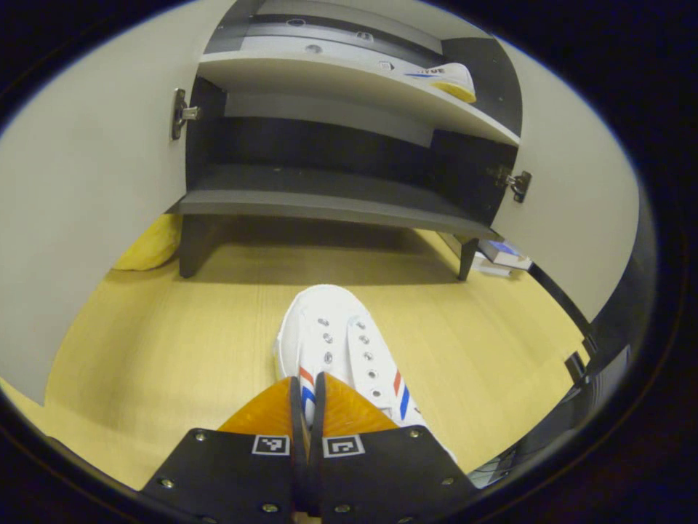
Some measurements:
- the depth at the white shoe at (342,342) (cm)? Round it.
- Maybe 16 centimeters.
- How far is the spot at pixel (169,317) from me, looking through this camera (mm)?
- Roughly 194 millimeters.
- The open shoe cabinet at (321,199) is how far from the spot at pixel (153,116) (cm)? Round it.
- They're about 20 centimeters apart.
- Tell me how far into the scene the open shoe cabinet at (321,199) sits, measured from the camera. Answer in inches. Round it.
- It's 10 inches away.
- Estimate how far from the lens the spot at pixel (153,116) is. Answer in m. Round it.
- It's roughly 0.09 meters from the lens.
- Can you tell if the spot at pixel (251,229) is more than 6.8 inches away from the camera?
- Yes
